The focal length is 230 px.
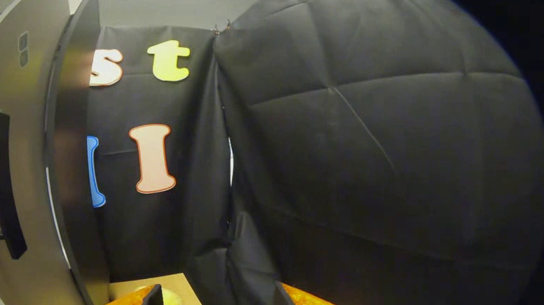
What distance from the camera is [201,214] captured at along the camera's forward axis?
888mm

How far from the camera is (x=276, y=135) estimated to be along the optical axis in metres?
0.657

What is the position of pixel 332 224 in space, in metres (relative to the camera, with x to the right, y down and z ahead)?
(0.159, 0.193, 0.522)

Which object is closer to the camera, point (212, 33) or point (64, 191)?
point (64, 191)

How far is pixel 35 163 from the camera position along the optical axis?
0.174m

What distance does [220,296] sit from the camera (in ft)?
2.649

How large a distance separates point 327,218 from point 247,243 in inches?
18.35

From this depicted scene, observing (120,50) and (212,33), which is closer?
(120,50)

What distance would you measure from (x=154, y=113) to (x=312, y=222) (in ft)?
2.428

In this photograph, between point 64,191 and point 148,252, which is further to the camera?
point 148,252

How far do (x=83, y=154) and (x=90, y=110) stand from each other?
1.214 ft

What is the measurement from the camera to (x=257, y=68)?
0.719 metres

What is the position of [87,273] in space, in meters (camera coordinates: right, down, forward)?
(-0.342, 0.251, 0.257)

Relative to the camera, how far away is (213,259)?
86.5 centimetres

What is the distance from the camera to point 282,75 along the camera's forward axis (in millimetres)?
620

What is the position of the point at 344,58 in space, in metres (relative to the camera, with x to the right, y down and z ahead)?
(0.175, -0.245, 0.453)

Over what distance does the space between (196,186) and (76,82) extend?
682 mm

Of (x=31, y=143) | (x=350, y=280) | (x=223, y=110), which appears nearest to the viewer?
(x=31, y=143)

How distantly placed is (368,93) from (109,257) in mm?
1045

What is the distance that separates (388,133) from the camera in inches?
15.77

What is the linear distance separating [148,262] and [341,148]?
0.873 meters

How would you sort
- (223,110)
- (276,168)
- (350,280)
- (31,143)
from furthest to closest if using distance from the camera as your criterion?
(223,110)
(276,168)
(350,280)
(31,143)

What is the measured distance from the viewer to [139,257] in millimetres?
700
